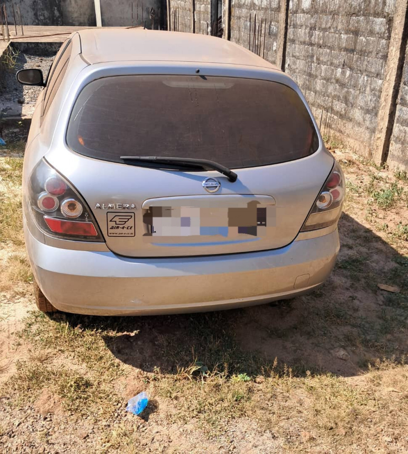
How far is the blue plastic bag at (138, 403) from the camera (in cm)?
249.2
